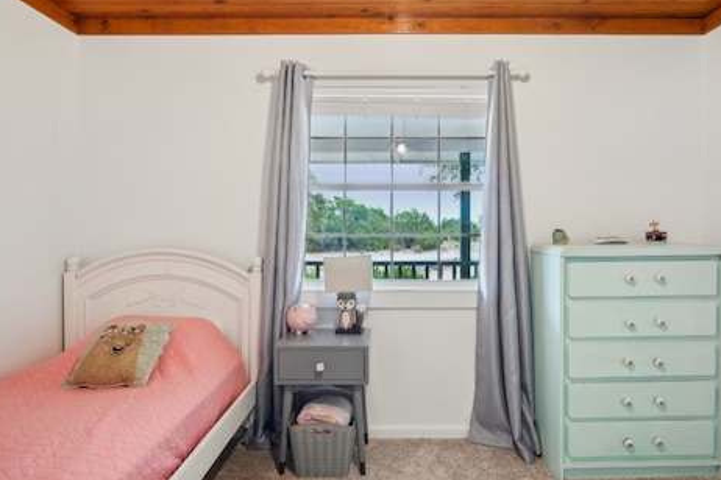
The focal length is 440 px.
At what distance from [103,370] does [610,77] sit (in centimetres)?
288

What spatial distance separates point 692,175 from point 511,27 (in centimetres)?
130

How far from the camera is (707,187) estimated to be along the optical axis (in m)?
2.32

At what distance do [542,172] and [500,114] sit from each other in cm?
41

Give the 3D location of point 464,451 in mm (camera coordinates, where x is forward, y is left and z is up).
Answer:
(2265, -544, -1096)

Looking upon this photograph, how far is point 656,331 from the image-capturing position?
193cm

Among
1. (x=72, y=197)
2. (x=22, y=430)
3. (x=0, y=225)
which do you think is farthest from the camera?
(x=72, y=197)

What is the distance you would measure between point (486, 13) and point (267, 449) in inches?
102

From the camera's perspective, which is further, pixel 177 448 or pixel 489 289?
pixel 489 289

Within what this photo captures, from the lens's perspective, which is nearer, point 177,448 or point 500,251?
point 177,448

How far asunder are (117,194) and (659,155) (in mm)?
3026

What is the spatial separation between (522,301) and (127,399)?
1.81 m

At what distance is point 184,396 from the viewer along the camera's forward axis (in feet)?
5.75

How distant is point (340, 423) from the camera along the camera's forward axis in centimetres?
208

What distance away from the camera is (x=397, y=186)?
2.58 metres

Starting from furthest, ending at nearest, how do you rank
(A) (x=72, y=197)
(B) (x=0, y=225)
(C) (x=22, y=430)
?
1. (A) (x=72, y=197)
2. (B) (x=0, y=225)
3. (C) (x=22, y=430)

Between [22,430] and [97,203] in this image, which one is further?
[97,203]

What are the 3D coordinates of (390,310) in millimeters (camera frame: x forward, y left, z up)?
(2470, -177, -397)

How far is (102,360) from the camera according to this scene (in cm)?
189

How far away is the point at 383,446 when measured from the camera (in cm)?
234

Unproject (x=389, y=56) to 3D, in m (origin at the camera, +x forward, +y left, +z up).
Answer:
(2.47, -0.17, 1.03)

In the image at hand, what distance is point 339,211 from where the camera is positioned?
2674mm

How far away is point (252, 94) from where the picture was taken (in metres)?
2.51
